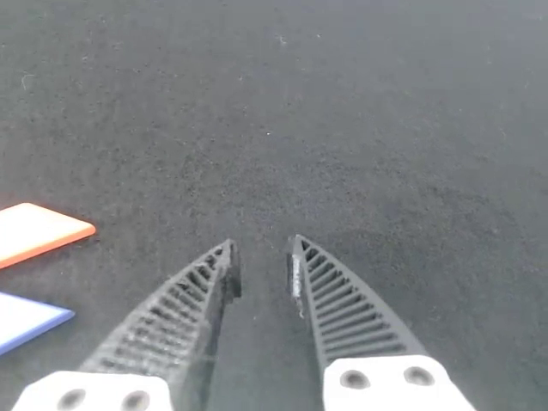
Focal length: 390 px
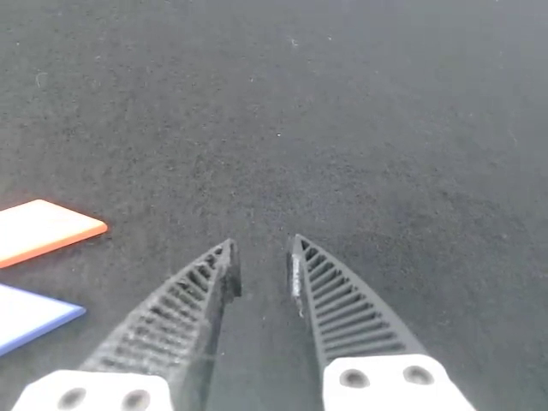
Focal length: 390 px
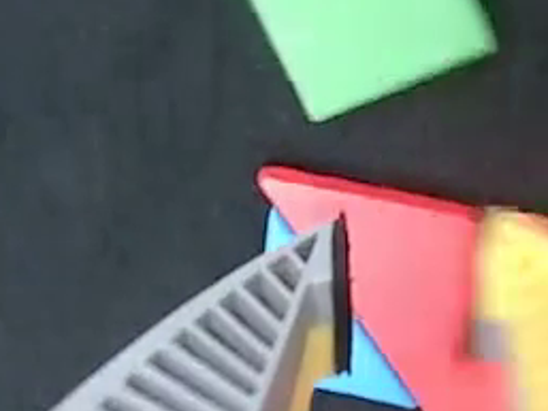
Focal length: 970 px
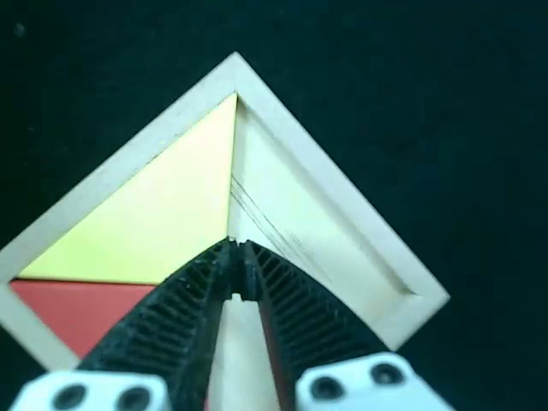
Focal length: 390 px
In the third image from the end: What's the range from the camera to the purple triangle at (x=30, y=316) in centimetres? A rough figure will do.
16
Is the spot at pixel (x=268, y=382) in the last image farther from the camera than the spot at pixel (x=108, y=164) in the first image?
no
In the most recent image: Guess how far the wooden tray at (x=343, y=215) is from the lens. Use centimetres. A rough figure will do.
15
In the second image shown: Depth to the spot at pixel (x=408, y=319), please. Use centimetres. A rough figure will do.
18
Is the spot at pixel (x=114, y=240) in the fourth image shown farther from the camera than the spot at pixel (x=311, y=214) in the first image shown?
no
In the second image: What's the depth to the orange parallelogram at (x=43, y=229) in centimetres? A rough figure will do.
18
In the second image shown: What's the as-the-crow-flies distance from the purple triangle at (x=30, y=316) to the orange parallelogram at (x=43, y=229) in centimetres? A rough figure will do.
4
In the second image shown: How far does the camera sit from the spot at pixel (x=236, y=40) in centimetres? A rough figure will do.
26
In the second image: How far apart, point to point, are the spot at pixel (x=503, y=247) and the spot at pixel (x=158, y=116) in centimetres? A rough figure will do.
20
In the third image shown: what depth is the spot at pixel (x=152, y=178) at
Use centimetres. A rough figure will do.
19
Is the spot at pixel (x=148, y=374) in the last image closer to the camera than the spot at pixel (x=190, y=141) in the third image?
yes
